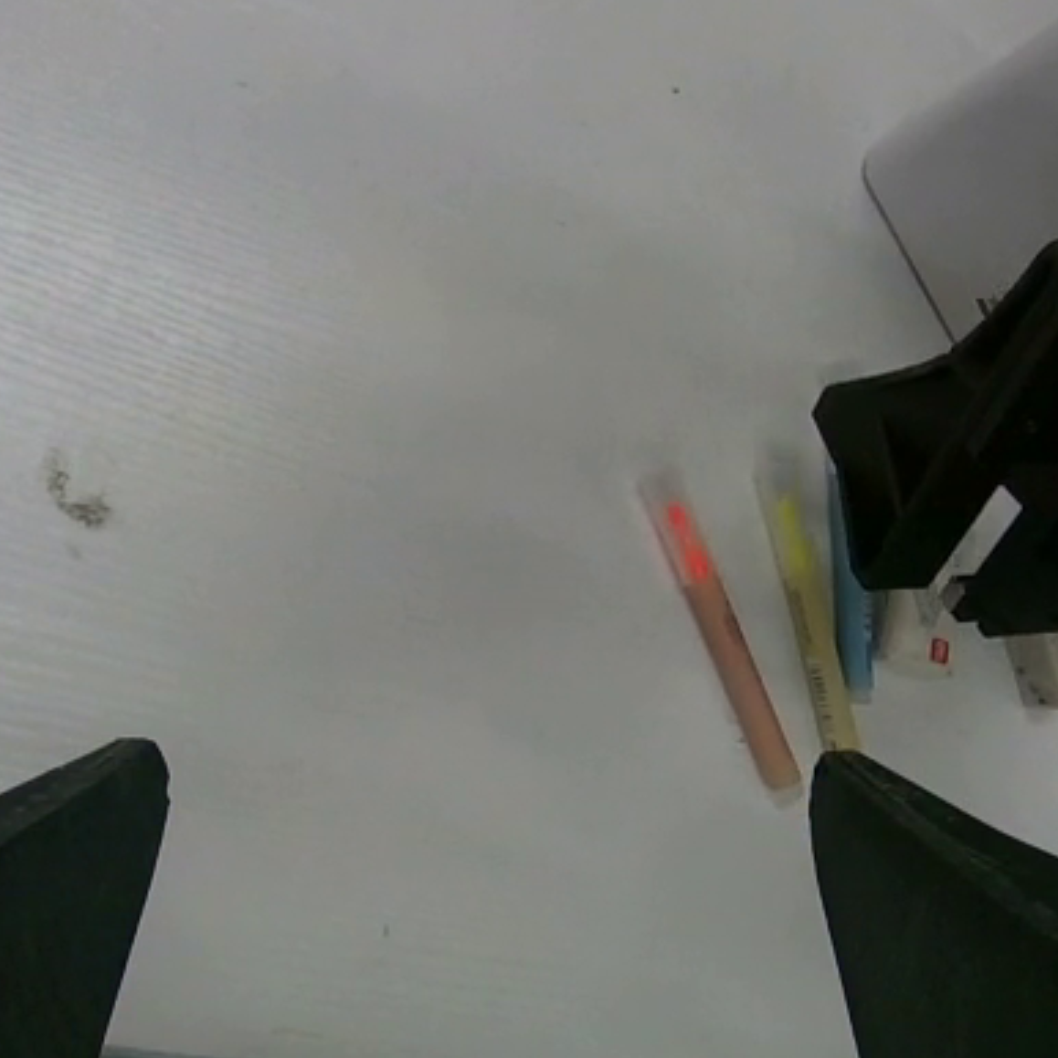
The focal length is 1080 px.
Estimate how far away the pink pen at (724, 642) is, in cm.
35.8
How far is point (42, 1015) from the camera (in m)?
0.11
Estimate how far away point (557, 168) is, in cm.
33.6
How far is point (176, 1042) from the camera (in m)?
0.29
